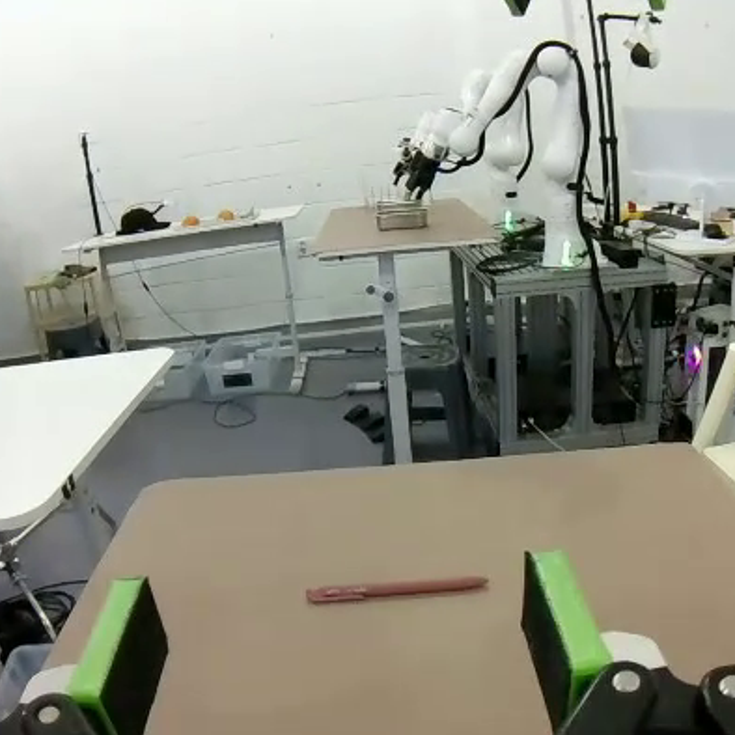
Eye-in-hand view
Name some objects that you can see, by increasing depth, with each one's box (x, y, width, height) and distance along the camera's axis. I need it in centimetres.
- red pen: [306, 576, 183, 28]; 51.6 cm
- white table: [310, 200, 188, 265]; 244.1 cm
- black cap: [118, 205, 52, 30]; 329.5 cm
- white table: [63, 205, 239, 168]; 335.3 cm
- clear plastic bin: [205, 334, 77, 65]; 354.4 cm
- clear plastic bin: [147, 341, 62, 60]; 364.2 cm

